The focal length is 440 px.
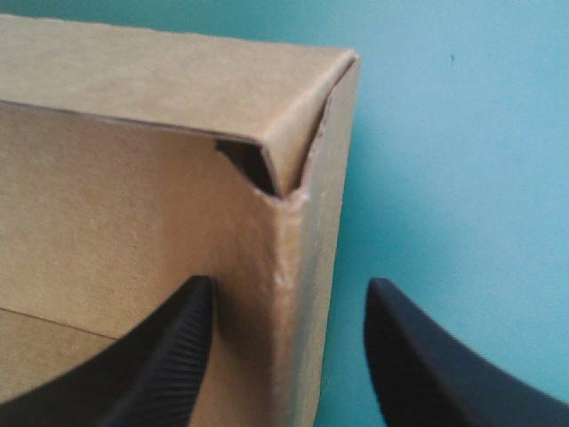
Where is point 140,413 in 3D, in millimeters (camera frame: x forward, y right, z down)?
(67, -22, 33)

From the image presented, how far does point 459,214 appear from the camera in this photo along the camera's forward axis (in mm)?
229

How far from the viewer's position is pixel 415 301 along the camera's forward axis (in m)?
0.233

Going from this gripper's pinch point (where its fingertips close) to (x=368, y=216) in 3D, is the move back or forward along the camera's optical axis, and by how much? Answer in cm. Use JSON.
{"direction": "forward", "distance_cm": 11.6}

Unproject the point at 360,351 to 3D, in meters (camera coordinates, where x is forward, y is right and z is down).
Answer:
(0.240, 0.042, 0.086)

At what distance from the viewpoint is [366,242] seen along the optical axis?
23.9 centimetres

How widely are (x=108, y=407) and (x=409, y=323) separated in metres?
0.060

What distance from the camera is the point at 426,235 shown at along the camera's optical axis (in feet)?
0.762

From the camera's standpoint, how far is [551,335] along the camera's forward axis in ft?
0.723

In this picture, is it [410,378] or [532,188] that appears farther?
[532,188]

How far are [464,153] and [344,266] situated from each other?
0.283 ft

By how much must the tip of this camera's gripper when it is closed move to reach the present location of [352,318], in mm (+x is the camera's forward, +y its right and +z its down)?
(118, 36, 36)

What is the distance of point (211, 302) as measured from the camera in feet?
0.392

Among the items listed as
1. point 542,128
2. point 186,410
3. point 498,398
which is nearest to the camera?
point 498,398

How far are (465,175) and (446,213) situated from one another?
0.071 ft

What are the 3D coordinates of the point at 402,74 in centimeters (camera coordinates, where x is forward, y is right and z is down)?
(23.4, 6.3, -6.3)

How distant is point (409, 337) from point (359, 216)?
0.153 meters

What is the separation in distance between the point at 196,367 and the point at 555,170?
199mm

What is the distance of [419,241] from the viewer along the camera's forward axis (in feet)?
0.764

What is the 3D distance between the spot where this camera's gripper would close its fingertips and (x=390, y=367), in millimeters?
33

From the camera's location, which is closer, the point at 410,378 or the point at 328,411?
the point at 410,378

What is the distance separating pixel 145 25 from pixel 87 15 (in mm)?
39

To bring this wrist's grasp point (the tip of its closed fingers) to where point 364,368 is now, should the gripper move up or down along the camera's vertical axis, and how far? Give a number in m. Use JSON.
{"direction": "down", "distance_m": 0.063}

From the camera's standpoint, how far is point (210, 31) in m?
0.257

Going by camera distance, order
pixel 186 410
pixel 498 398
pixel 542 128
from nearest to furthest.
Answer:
1. pixel 498 398
2. pixel 186 410
3. pixel 542 128

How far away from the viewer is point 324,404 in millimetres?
244

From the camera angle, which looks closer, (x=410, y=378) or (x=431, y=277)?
(x=410, y=378)
